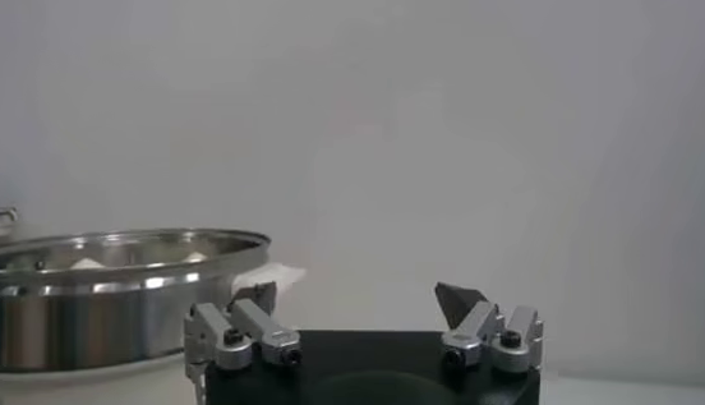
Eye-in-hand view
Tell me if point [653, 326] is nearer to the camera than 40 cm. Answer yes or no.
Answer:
no
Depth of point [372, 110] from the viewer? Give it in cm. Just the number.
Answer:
65.5
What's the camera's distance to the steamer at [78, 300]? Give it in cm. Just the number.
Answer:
28.8
